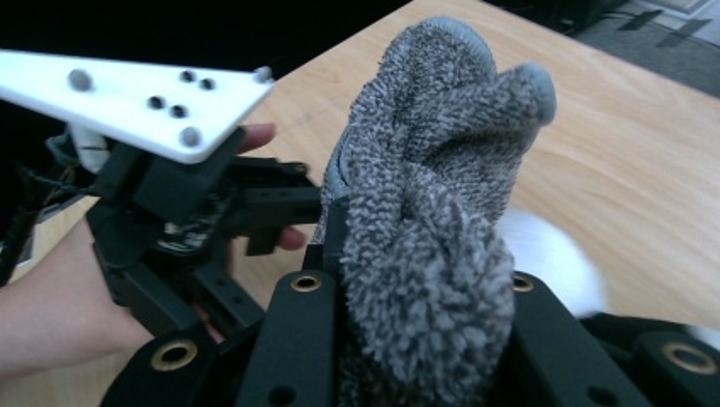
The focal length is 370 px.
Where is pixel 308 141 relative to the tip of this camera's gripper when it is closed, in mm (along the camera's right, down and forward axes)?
(-56, -63, 227)

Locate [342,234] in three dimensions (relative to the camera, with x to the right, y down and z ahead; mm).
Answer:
(-4, 8, 88)

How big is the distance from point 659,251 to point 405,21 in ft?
1.094

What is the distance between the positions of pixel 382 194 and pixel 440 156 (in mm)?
30

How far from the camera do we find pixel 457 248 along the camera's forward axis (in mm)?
70

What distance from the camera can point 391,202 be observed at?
0.275 feet

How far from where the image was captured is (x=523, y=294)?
0.073 m

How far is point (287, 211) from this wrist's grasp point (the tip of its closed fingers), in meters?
0.088

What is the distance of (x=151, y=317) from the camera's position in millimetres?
132

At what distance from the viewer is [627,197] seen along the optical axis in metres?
0.257

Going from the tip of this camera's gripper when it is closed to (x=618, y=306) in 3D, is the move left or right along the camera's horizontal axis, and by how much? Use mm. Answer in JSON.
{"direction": "right", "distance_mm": 147}

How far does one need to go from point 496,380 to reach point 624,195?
10.06 inches

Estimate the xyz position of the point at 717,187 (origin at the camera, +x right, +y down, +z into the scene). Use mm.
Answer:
(244, -11, 250)

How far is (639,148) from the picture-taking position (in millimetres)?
277

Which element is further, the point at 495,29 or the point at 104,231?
the point at 495,29

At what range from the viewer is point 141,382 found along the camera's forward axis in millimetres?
53

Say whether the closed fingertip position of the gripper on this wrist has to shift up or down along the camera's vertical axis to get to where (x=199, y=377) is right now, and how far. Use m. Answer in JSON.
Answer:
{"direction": "down", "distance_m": 0.019}

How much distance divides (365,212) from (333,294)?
20 mm

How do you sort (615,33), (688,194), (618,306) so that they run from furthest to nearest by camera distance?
1. (615,33)
2. (688,194)
3. (618,306)

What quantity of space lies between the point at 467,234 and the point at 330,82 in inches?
13.39

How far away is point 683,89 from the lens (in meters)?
0.301

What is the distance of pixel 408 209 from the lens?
0.084 m

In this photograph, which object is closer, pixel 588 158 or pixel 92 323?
pixel 92 323

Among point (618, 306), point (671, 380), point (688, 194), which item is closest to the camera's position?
point (671, 380)

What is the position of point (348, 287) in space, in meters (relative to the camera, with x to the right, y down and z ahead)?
(-0.002, 0.017, 0.076)

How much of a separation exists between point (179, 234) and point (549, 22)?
152.5cm

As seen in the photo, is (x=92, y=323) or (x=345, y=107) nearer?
(x=92, y=323)
